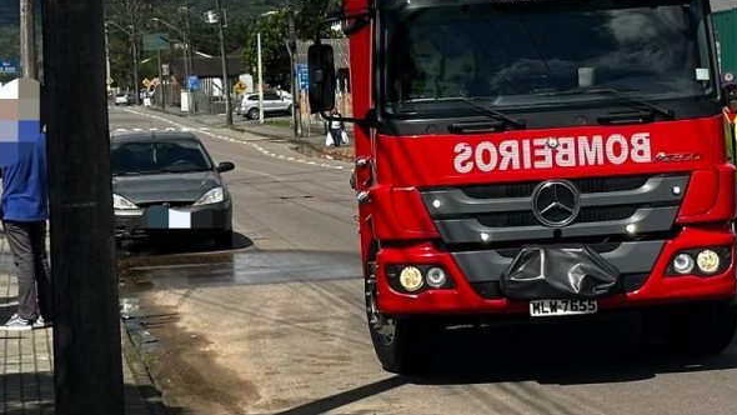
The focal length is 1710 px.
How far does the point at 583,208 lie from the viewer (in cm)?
1020

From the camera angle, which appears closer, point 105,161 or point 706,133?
point 105,161

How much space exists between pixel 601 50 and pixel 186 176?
36.8 ft

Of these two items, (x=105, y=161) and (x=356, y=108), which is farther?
(x=356, y=108)

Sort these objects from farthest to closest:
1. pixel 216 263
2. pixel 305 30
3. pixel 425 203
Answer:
pixel 305 30
pixel 216 263
pixel 425 203

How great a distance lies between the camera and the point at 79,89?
8.33 meters

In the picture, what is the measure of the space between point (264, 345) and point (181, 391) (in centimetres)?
191

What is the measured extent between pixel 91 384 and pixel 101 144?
46.4 inches

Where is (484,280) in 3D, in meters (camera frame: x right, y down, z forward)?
(0.69, 0.44, 10.22)

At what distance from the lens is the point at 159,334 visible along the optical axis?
13.8 meters

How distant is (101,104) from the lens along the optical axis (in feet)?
27.6

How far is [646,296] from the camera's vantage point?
10.2 metres

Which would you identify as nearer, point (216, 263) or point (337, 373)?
point (337, 373)

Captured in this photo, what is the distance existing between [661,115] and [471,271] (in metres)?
1.47

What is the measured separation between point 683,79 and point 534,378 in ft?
6.91

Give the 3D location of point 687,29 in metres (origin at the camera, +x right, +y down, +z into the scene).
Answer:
(1.99, -1.11, 10.66)

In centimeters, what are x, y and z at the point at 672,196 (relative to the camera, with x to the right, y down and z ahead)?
(182, -6, 1022)

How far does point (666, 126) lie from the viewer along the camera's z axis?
1018cm

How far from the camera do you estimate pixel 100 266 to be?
27.6ft

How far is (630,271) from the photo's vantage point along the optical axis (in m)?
10.2

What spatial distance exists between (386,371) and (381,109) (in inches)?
76.0

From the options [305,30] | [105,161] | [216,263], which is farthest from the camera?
[305,30]

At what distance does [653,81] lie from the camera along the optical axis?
10492mm
